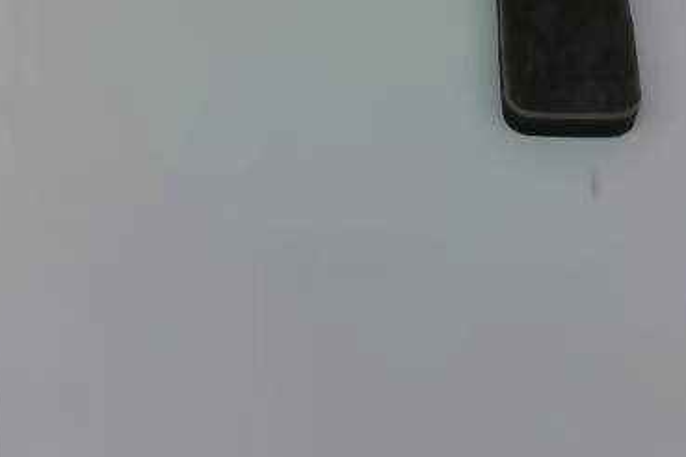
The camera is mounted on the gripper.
To grab the eraser at pixel column 569, row 13, should the gripper move toward the right or left side of the image?
Options: right | left
Answer: right
Which side of centre would the eraser at pixel column 569, row 13 appear on in a copy of this photo wrongly mirrored left-to-right twice, left or right?
Options: right | left
Answer: right
